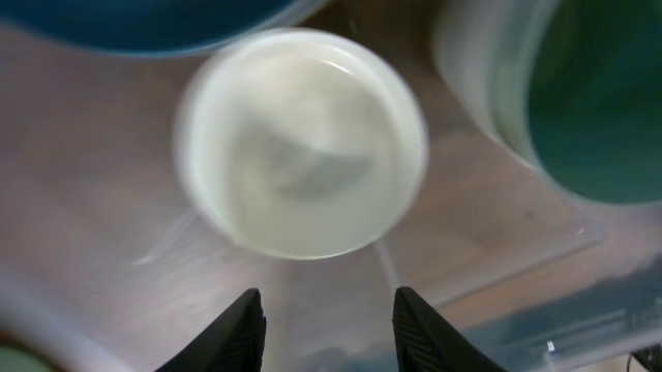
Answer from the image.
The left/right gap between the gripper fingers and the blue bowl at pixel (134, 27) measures 0.08 metres to the left.
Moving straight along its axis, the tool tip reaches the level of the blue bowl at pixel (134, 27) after 0.08 metres.
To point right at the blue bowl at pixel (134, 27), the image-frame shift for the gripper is up.
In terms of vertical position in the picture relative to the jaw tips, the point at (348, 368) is further down.
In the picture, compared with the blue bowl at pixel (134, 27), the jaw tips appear lower.
